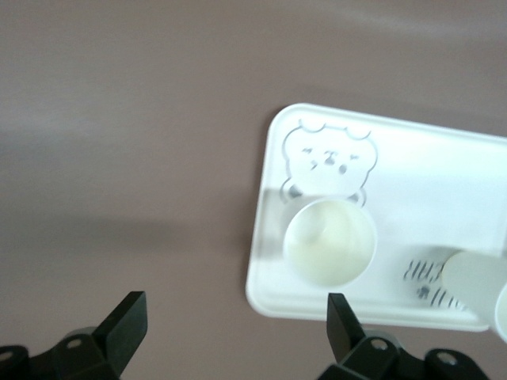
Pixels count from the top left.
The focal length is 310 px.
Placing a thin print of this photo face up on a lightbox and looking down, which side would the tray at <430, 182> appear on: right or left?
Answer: Right
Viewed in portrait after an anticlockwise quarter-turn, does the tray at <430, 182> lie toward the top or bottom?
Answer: Top
